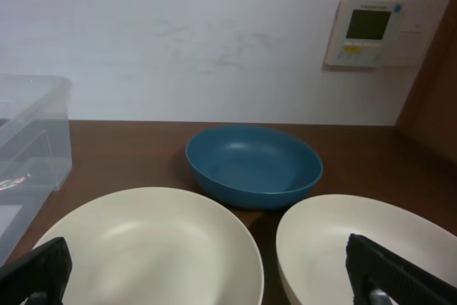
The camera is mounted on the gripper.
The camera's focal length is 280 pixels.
Q: What's the range from the camera to the container @ (3,158)?
A: 0.260m from the camera.
Q: What's the range from the camera to the white bowl @ (163,249)?
A: 0.310m from the camera.
Q: What's the range from the camera to the blue bowl @ (257,168)?
A: 0.467m from the camera.
Q: gripper to the white bowl @ (163,249): go left or go right?
A: left
Q: Which side of the fingers is the blue bowl @ (257,168) on, and how far over?
A: Estimate: 0.093m to the right.
Q: Where is the container @ (3,158) left-right relative to the gripper fingers, and how far?
A: 0.190m to the left, more or less.
